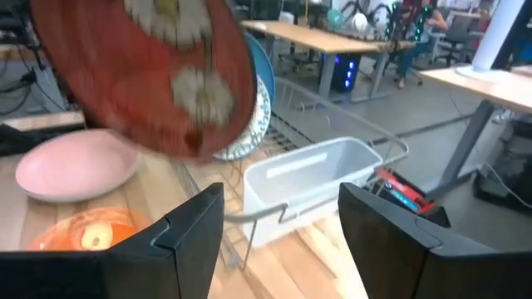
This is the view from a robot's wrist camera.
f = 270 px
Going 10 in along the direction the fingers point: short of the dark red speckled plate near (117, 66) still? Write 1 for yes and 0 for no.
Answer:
0
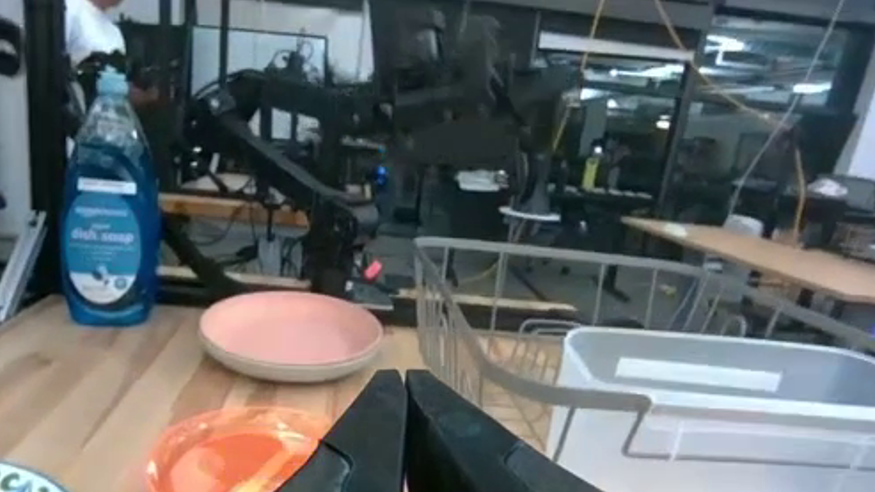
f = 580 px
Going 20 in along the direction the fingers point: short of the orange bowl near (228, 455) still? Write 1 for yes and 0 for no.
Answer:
0
